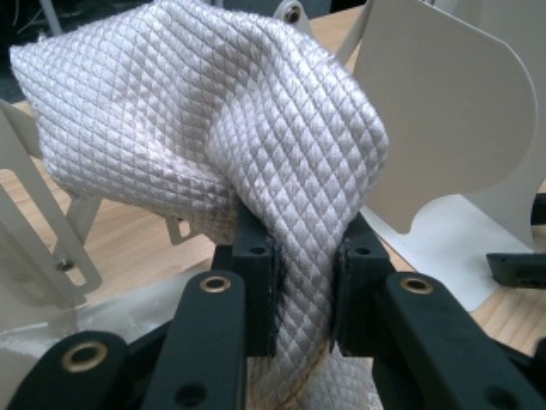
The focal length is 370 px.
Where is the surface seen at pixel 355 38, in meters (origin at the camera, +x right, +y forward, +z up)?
(0.049, 0.221, 0.099)

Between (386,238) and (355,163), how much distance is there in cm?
20.3

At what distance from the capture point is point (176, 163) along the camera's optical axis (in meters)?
0.10

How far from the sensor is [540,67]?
0.786ft

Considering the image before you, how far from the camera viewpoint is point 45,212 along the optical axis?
162 mm

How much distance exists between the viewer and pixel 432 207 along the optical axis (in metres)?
0.29

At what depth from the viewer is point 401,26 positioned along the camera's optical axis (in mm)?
199

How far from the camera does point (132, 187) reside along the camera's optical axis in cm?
9.7

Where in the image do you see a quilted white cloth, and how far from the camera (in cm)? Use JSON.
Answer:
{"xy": [238, 146], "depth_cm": 8.6}

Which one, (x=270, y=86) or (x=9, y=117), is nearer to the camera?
(x=270, y=86)

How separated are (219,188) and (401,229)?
0.676ft

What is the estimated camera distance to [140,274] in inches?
9.41

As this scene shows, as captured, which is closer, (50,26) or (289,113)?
(289,113)

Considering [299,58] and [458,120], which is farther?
[458,120]

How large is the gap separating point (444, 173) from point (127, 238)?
0.688 feet

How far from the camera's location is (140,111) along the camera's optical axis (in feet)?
0.30

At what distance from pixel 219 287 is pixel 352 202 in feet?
0.12

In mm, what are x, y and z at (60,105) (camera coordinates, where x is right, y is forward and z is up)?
(-54, 91, 25)
